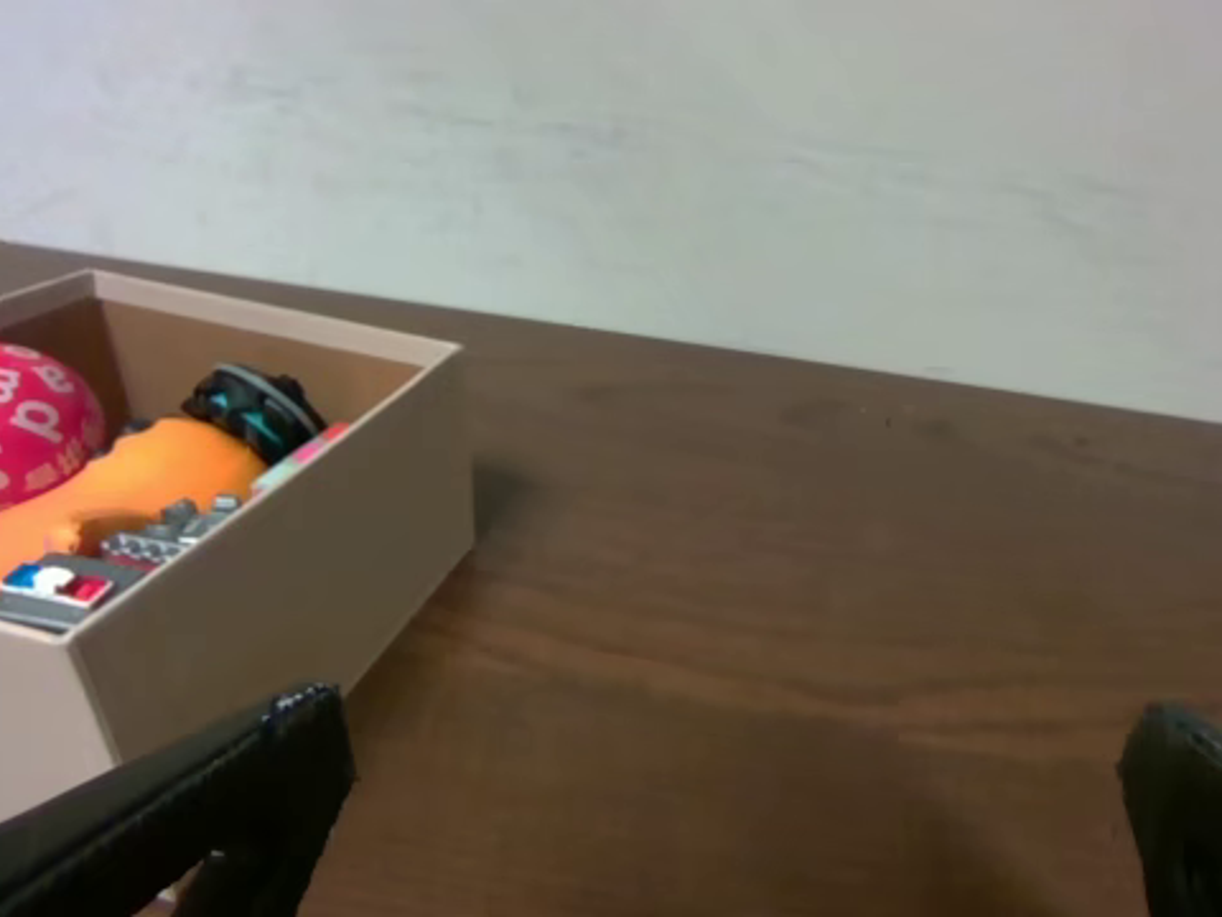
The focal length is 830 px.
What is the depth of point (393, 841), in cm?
26.1
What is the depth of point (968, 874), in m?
0.271
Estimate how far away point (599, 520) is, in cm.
42.2
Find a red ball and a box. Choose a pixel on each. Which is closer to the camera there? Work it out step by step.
Red ball: pixel (14, 431), depth ~ 28.5 cm
Box: pixel (281, 607), depth ~ 25.5 cm
Depths: 25.5 < 28.5
Answer: box
